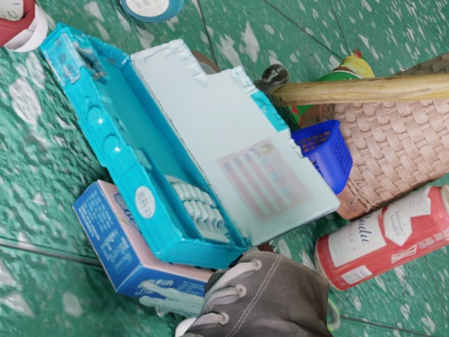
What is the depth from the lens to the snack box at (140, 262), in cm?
65.6
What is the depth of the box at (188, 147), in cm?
68.6
